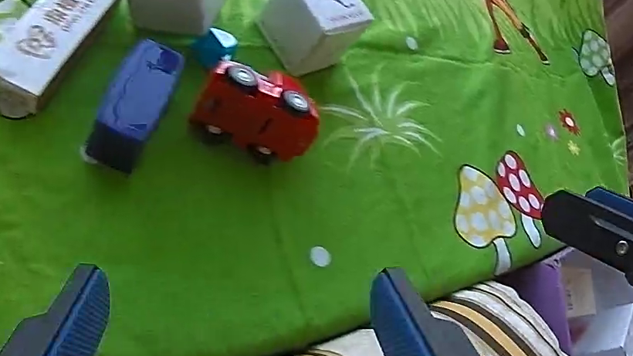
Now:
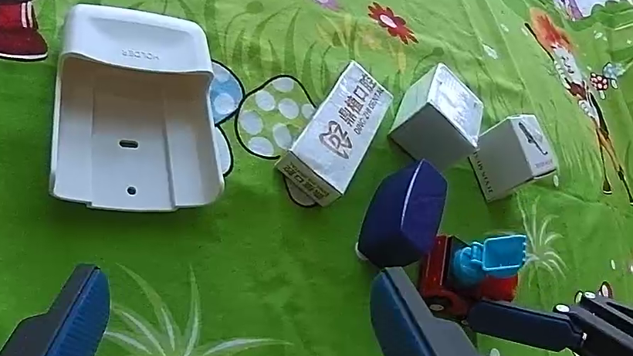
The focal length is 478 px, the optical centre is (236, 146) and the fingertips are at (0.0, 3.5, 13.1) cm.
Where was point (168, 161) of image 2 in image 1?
out of view
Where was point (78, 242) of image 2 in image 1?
out of view
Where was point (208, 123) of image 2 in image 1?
out of view
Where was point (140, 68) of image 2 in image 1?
out of view
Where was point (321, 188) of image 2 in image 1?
[19, 96]
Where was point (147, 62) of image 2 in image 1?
out of view
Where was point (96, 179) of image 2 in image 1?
out of view
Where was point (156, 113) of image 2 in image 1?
out of view
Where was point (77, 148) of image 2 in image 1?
out of view
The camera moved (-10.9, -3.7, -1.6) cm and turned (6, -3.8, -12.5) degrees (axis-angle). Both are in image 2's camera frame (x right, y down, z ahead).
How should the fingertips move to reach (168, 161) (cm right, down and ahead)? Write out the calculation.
In image 1: out of view, so can't triangulate
Depth by eye ≈ 18.8 cm
Right of the camera = (x − centre x) × depth / focal length = (168 − 236) × 18.8 / 478 = -2.7 cm
Down from the camera = (y − centre y) × depth / focal length = (161 − 146) × 18.8 / 478 = 0.6 cm
Offset = (right, down, depth) − fingertips = (-2.7, 0.6, 18.8) − (0.0, 3.5, 13.1) = (-2.7, -2.9, 5.7) cm
Between the fingers? no
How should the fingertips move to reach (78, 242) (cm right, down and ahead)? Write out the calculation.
In image 1: out of view, so can't triangulate
Depth by eye ≈ 16.4 cm
Right of the camera ≈ -5.7 cm
Down from the camera ≈ 3.5 cm
Offset = (right, down, depth) − fingertips = (-5.7, 3.5, 16.4) − (0.0, 3.5, 13.1) = (-5.7, 0.0, 3.3) cm
Between the fingers? no
